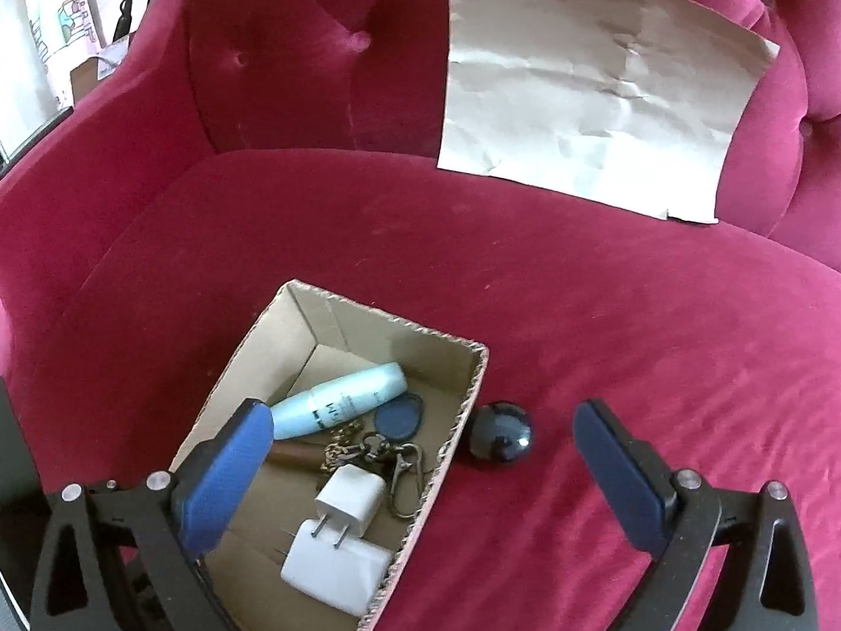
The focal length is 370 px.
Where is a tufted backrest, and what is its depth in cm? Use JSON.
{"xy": [326, 19], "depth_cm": 31.5}
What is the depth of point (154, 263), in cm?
31.7
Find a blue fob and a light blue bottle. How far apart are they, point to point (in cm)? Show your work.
Blue fob: at (396, 415), depth ≈ 20.9 cm
Light blue bottle: at (337, 400), depth ≈ 19.6 cm
Offset in the image plane ≈ 3.5 cm
Depth offset = 20.9 - 19.6 = 1.3 cm
Distance = √(offset in the image plane² + depth offset²) = √(3.5² + 1.3²) = 3.7 cm
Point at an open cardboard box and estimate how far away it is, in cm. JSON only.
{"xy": [235, 358], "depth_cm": 16.9}
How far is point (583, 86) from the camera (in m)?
0.283
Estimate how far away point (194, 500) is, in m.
0.060
